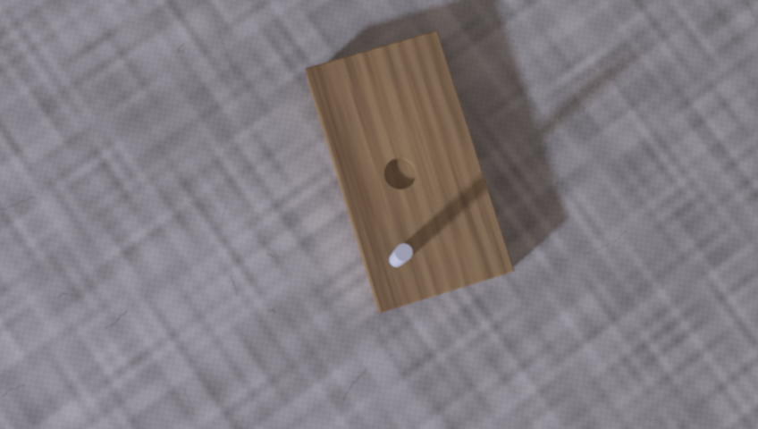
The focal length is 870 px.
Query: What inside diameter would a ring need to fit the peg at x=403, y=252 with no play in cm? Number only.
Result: 0.5
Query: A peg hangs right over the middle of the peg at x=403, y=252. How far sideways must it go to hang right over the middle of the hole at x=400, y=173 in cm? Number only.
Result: 2.8
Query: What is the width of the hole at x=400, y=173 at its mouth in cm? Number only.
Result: 1.1
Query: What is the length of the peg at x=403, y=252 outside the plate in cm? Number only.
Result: 3.9
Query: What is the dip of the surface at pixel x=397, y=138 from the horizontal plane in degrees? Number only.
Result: 0
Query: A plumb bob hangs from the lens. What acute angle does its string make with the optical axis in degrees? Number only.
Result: 6
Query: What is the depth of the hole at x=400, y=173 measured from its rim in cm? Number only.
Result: 0.3
